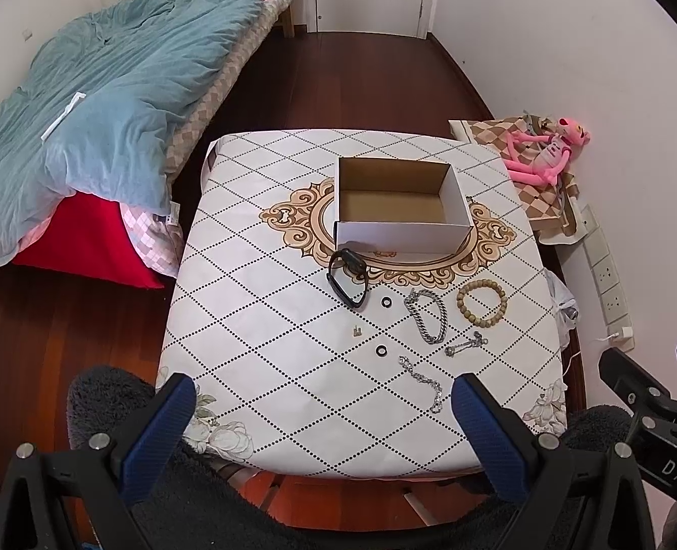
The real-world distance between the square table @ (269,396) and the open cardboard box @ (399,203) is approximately 13.5 inches.
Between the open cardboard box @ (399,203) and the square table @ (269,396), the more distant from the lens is the open cardboard box.
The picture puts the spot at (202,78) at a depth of 23.1 inches.
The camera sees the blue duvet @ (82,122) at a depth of 14.3 inches.
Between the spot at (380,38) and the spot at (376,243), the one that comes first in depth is the spot at (376,243).
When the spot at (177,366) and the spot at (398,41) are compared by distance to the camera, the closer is the spot at (177,366).
